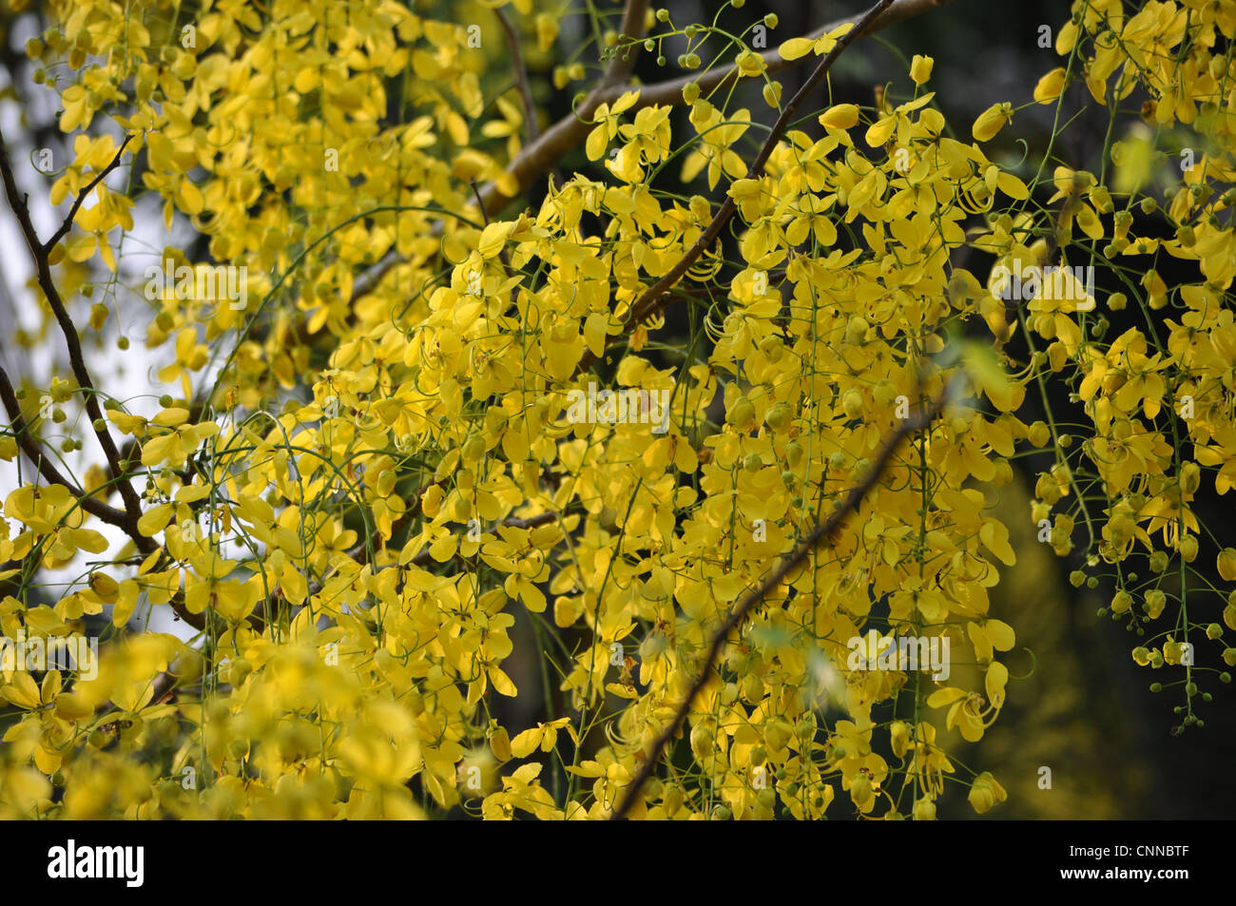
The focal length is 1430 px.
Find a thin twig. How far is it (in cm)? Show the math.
Location: (83, 198)
Endpoints: (44, 254), (130, 135)
Apparent size = √((130 - 44)² + (254 - 135)²) = 147 px
Real size ≈ 8.5 cm
Depth = focal length · real size / apparent size = 1430 · 8.5 / 147 = 82.7 cm
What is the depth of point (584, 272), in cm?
73.5
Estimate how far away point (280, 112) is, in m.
1.041
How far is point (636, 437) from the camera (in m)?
0.767
